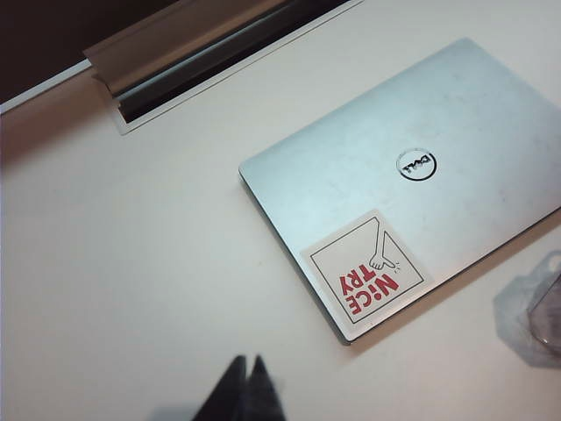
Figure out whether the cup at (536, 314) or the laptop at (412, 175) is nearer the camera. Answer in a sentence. Comparing how far the laptop at (412, 175) and the cup at (536, 314) are from the camera, the nearer is the cup.
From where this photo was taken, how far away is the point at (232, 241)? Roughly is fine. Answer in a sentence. The point at (232, 241) sits 17in from the camera.
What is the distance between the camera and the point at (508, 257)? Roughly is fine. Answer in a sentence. As far as I can tell, the point at (508, 257) is 15in from the camera.
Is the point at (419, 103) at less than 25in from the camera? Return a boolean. true
